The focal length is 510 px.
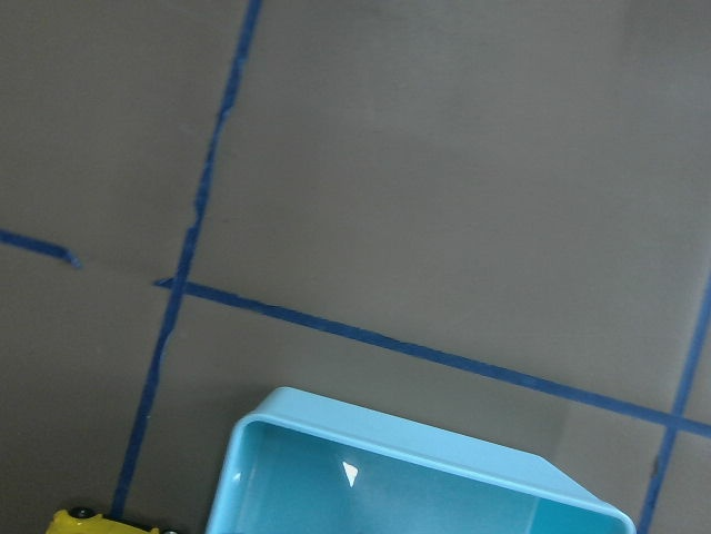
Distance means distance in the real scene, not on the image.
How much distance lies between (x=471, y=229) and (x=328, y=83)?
0.524 feet

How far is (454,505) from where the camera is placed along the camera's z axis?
0.403m

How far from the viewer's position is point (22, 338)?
0.395 m

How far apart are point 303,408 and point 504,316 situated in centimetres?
17.3

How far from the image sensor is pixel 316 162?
1.314 feet

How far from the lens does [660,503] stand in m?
0.412

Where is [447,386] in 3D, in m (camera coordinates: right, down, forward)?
(0.071, 0.096, 0.406)

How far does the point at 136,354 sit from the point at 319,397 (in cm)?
14.6

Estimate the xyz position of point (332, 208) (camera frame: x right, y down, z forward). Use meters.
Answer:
(-0.019, -0.044, 0.401)

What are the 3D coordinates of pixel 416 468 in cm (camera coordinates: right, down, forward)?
(4.6, 15.9, 40.2)

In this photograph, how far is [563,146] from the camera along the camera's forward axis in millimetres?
406

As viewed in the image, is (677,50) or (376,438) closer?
(376,438)

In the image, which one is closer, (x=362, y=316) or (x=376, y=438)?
(x=376, y=438)

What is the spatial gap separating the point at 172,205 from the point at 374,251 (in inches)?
6.32

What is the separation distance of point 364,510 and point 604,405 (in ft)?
0.681

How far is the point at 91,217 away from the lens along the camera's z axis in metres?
0.395

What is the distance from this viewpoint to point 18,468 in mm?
396

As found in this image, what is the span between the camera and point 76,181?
0.395 metres

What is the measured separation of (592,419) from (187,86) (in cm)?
41.3

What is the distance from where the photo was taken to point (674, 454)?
412mm

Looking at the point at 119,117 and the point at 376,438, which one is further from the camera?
the point at 119,117
